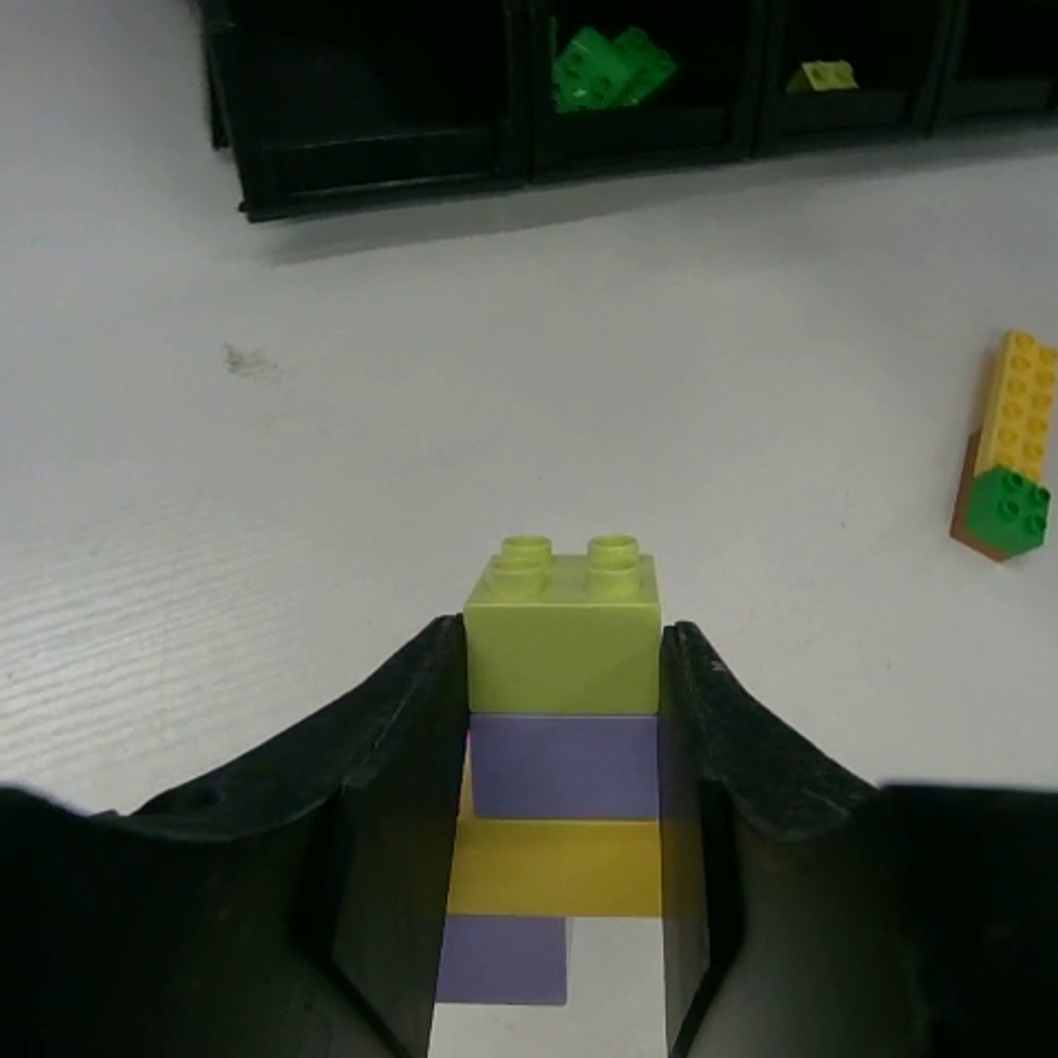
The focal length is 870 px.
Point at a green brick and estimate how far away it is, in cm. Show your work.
Location: (563, 627)
Opposite edges: (466, 624), (660, 624)
Apparent size = 660 - 466 = 194 px
Actual size ≈ 3.1 cm
Depth = focal length * actual size / apparent size = 870 * 3.1 / 194 = 13.9 cm
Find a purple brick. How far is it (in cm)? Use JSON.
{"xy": [538, 765], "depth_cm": 14.3}
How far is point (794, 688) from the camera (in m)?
0.370
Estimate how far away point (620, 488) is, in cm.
37.2
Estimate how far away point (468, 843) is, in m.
0.146
